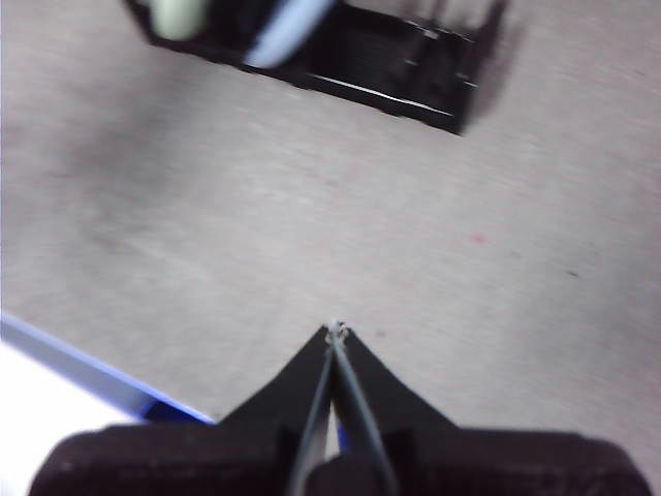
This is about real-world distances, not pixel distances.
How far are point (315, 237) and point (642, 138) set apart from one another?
34.7cm

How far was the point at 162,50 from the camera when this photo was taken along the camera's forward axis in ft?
1.842

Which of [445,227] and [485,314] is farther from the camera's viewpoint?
[445,227]

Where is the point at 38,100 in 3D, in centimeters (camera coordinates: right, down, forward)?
(-35.3, -17.2, 55.0)

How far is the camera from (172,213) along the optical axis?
0.486 metres

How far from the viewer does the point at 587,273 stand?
0.433 m

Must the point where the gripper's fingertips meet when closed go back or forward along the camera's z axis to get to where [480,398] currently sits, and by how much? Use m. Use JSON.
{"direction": "forward", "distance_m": 0.282}

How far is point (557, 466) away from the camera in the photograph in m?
0.054

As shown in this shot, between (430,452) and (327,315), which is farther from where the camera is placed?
(327,315)

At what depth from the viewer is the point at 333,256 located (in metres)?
0.458

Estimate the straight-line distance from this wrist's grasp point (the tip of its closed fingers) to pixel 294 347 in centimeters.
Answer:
31.7

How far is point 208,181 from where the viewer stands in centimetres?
49.7

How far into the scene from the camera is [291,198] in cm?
48.3

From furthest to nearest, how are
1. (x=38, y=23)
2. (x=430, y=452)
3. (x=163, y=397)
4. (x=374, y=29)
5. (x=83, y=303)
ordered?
(x=38, y=23) > (x=374, y=29) > (x=83, y=303) > (x=163, y=397) > (x=430, y=452)

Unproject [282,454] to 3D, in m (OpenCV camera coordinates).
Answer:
(-0.008, 0.028, 0.063)

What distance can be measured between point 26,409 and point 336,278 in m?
0.311

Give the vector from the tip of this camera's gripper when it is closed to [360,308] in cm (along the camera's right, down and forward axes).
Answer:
(2.0, 2.9, 31.5)

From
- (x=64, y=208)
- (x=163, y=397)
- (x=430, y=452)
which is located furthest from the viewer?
(x=64, y=208)

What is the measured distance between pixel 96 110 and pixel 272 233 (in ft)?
0.864

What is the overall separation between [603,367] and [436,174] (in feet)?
0.765

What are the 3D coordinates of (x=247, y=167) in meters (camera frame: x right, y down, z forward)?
(-0.098, -0.084, 0.499)

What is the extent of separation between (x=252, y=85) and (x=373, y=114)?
5.69 inches

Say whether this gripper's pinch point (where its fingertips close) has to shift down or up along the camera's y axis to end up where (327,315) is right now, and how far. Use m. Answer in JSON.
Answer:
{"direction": "down", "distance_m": 0.036}

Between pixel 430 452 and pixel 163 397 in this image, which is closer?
pixel 430 452

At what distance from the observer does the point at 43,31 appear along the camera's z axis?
589 mm

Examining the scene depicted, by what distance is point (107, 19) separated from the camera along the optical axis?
58.7cm

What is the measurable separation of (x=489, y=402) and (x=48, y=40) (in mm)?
655
